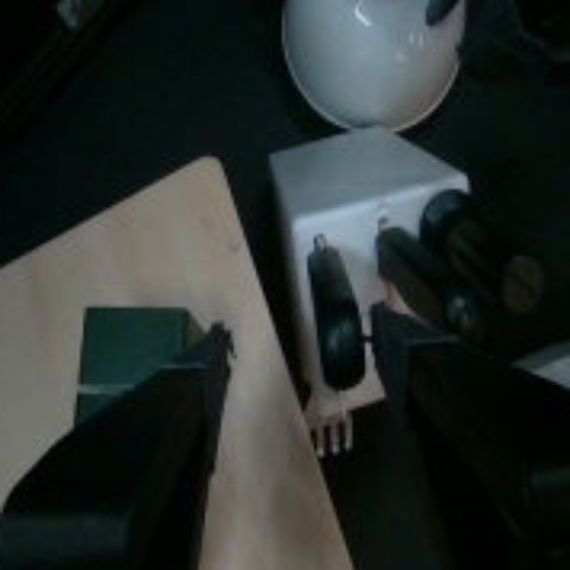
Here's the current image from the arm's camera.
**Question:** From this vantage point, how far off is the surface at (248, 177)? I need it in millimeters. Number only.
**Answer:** 357

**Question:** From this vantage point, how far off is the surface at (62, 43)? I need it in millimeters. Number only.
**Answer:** 367

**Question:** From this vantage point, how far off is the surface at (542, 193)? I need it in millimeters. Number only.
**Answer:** 344

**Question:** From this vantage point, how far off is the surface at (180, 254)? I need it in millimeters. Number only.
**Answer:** 226

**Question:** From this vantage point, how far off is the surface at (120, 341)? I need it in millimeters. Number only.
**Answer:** 182

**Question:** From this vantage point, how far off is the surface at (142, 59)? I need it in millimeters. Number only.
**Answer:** 379

